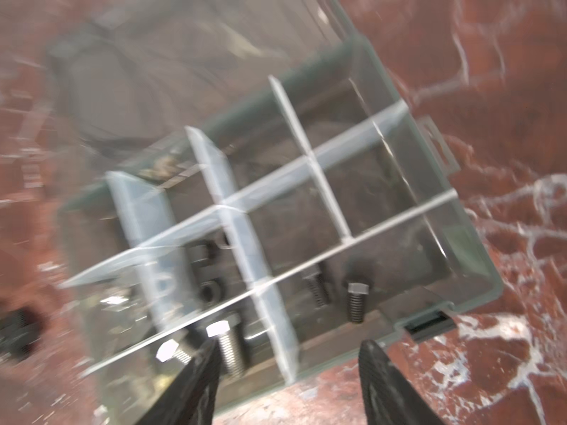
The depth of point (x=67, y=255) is 207 millimeters.
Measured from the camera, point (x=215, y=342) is 90 millimeters away.
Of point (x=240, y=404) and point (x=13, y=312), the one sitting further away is point (x=13, y=312).
